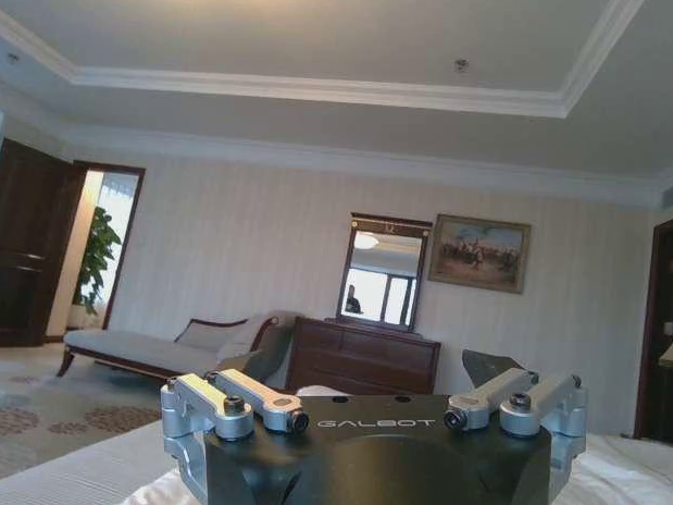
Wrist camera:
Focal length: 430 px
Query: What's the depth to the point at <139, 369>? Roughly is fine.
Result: 3.39 metres
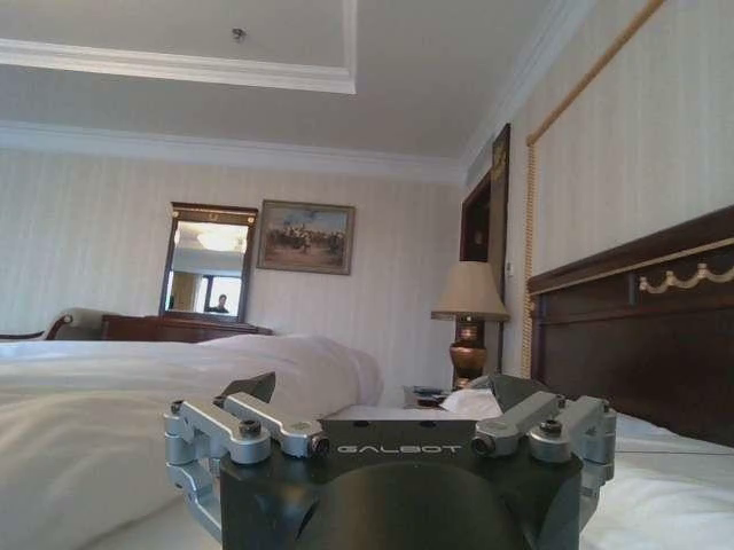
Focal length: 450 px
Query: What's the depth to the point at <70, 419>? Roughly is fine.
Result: 0.53 metres
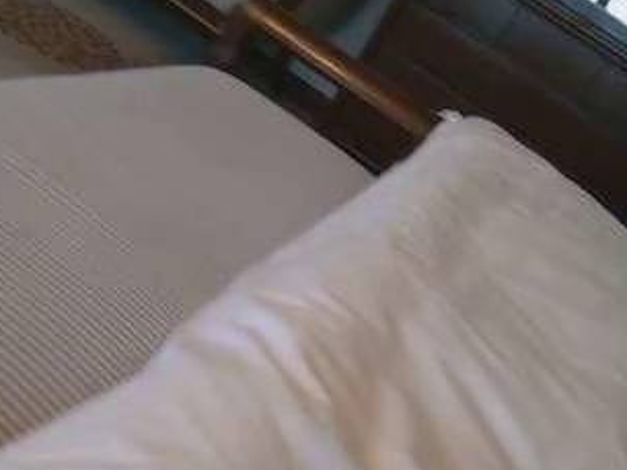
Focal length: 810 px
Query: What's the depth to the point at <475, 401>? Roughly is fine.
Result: 0.54 metres
